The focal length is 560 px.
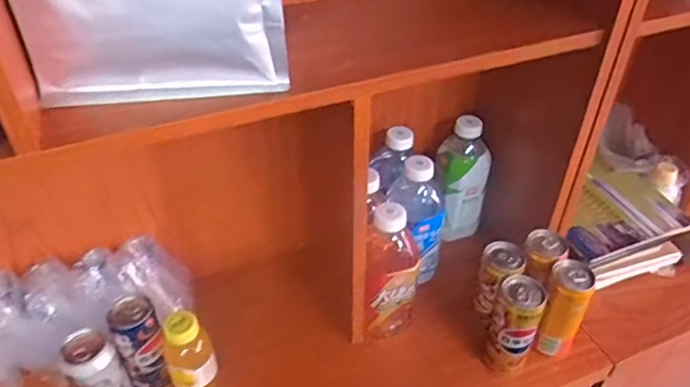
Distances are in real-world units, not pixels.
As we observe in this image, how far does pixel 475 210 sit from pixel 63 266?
61.3 centimetres

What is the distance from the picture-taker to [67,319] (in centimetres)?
71.4

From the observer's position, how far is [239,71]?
518 mm

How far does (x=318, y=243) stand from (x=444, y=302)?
23.1 centimetres

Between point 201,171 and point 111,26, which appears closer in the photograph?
point 111,26

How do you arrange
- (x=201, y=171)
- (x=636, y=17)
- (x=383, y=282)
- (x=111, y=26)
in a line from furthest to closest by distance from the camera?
(x=201, y=171) > (x=383, y=282) > (x=636, y=17) > (x=111, y=26)

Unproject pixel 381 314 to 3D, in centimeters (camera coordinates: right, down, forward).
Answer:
(4.8, 16.0, 74.4)

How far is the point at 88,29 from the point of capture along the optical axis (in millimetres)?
484

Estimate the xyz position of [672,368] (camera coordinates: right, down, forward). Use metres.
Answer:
(0.881, 0.472, 1.509)

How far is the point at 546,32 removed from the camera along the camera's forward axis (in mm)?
687

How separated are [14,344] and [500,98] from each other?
74.0 centimetres

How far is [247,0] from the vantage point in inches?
18.86

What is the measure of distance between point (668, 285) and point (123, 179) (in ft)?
2.71

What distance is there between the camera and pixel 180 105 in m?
0.54

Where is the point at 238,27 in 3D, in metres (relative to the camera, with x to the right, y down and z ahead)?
(-0.093, -0.145, 0.489)

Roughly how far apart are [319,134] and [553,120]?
328 mm

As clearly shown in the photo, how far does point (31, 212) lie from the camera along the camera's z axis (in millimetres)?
713

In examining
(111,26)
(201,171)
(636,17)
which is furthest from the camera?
(201,171)

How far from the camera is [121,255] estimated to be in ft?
2.51

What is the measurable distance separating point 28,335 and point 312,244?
43.4 centimetres

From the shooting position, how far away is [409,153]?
0.81 metres

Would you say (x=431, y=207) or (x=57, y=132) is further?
(x=431, y=207)

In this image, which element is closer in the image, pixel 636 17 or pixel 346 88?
pixel 346 88
